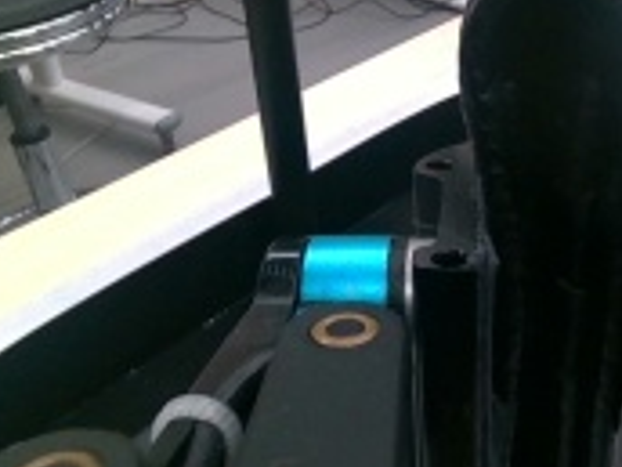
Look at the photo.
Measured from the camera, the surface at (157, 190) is 35.4 centimetres away.
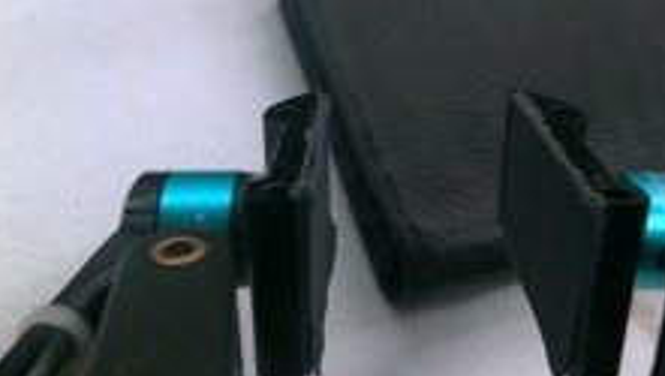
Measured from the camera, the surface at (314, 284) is 8.4 centimetres away.
